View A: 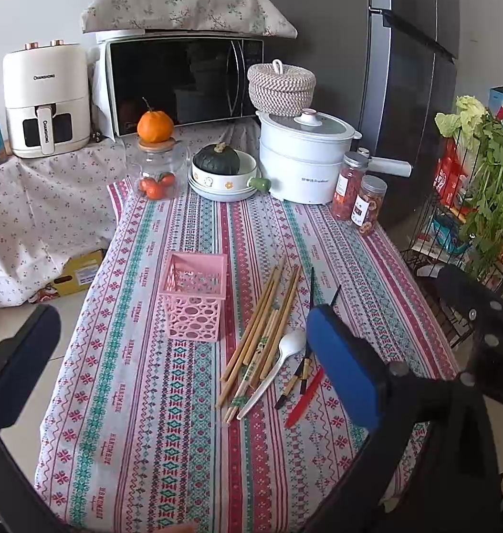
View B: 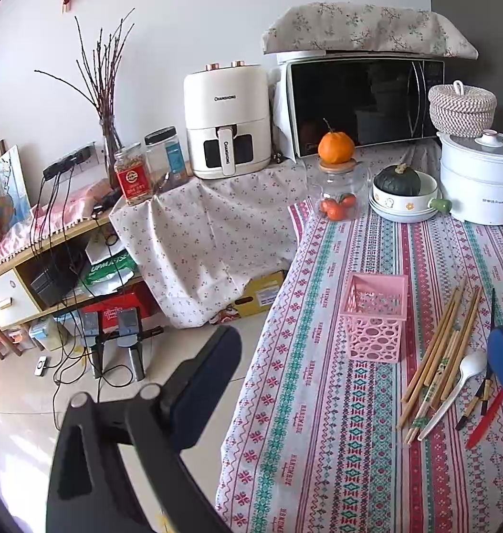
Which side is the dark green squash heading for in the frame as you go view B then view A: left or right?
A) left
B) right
A
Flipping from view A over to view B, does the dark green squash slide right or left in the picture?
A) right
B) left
A
